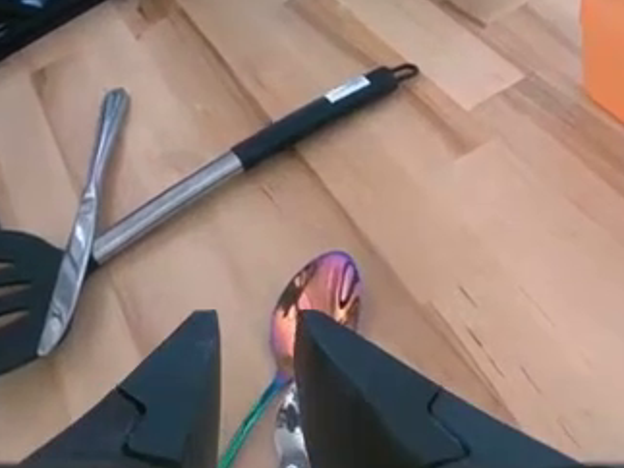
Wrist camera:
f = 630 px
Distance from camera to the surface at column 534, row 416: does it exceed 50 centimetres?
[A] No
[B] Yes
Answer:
A
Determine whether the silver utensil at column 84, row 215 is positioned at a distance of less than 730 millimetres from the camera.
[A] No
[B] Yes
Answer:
B
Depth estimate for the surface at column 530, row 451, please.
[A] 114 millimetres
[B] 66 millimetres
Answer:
B
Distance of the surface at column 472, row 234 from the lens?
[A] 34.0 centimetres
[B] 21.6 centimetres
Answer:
A
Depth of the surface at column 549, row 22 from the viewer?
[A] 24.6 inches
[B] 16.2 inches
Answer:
B
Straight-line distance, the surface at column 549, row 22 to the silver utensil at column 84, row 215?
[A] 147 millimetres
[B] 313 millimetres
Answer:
B
